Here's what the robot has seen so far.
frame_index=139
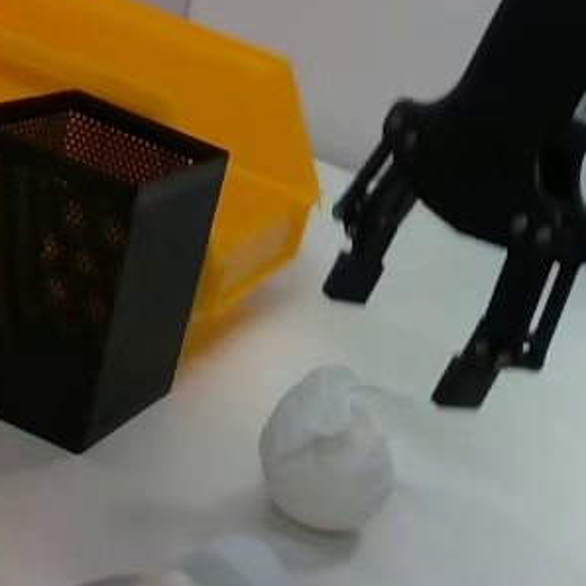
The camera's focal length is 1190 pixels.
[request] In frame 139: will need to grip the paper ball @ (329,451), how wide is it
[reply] About 4.5 cm
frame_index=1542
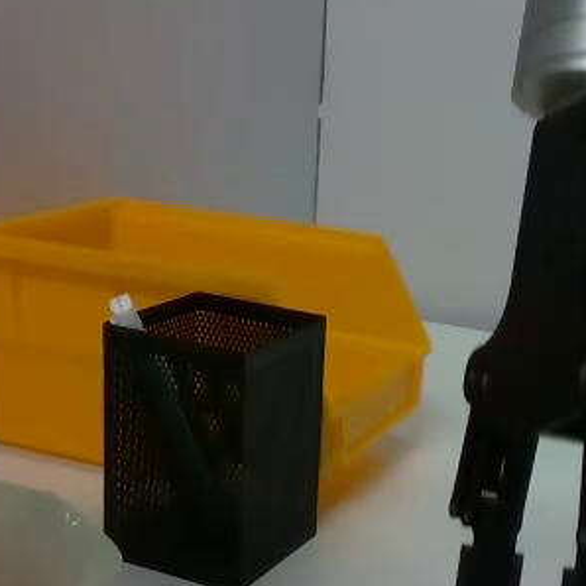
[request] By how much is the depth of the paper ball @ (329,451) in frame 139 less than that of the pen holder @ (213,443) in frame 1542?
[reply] 7.5 cm
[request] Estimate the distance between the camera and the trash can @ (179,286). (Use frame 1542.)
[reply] About 58.1 cm
